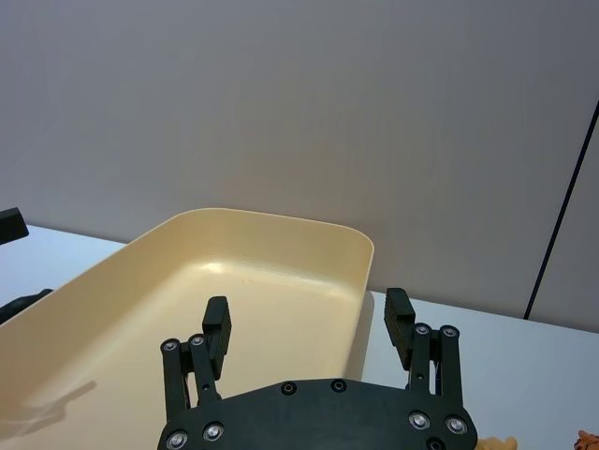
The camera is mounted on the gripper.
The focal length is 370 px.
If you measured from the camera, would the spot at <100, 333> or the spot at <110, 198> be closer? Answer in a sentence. Checking the spot at <100, 333> against the spot at <110, 198>, the one with less depth is the spot at <100, 333>.
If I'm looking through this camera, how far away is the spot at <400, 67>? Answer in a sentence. The camera is separated from the spot at <400, 67> by 35.7 cm.
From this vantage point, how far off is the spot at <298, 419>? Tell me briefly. The depth at the spot at <298, 419> is 10.4 cm.
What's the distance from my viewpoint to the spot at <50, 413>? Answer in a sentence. From the viewpoint of this photo, the spot at <50, 413> is 30.0 cm away.
